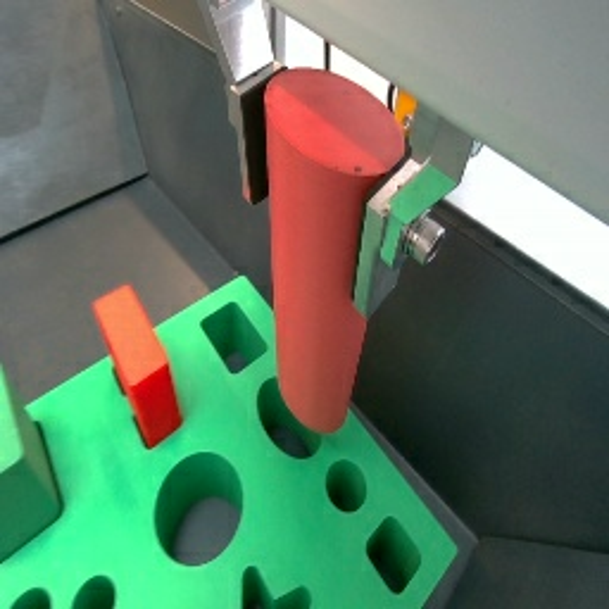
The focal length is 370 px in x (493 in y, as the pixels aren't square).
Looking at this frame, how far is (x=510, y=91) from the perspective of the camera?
6.4cm

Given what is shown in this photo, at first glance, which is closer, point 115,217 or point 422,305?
point 422,305

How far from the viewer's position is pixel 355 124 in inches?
5.08

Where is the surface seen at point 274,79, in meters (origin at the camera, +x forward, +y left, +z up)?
(0.136, 0.008, 0.062)

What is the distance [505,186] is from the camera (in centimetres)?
29.3

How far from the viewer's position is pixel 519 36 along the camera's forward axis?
0.060 metres

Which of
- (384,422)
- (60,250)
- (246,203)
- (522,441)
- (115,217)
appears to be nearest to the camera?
(522,441)

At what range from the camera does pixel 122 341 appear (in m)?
0.224

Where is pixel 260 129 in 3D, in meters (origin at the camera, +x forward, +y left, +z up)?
(0.147, 0.015, 0.052)

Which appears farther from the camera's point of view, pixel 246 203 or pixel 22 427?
pixel 246 203

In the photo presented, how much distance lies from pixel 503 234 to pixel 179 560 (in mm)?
287

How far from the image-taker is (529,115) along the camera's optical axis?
0.064 meters

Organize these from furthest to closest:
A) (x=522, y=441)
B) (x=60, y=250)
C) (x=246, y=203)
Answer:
(x=60, y=250) → (x=246, y=203) → (x=522, y=441)

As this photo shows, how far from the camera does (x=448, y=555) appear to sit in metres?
0.217

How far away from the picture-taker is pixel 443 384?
0.880 feet

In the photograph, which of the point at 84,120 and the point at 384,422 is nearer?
the point at 384,422

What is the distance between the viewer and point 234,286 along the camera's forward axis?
32.8cm

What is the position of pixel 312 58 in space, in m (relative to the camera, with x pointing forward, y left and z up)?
(0.471, -0.020, 0.236)

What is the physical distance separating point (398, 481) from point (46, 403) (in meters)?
0.243

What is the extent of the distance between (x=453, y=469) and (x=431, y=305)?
0.310 ft

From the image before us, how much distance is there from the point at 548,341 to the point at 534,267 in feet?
0.110

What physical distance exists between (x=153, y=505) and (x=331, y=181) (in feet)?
0.612

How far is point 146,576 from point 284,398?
0.343ft
